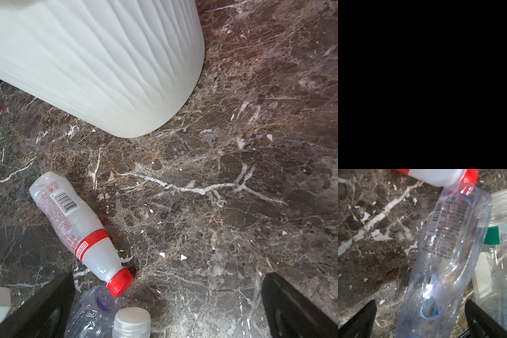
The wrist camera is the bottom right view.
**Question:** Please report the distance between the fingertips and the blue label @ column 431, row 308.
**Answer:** about 0.02 m

